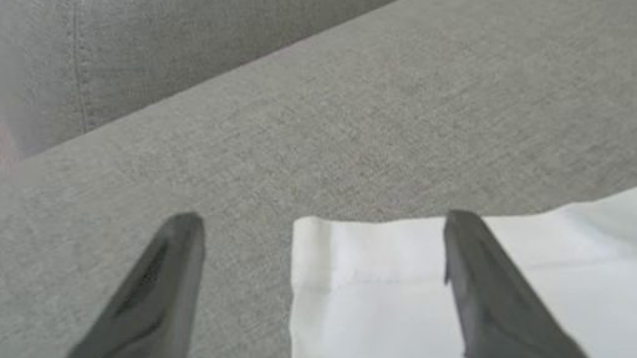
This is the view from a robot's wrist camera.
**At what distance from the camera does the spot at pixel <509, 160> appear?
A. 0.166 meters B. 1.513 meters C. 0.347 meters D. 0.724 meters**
A

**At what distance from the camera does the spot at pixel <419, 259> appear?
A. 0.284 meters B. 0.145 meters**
B

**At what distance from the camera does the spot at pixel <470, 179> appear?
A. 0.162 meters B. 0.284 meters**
A

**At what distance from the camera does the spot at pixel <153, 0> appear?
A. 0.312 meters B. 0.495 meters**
A

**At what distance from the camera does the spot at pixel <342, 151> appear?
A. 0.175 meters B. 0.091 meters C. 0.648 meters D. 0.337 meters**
A

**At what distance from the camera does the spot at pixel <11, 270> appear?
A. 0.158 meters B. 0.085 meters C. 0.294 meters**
A

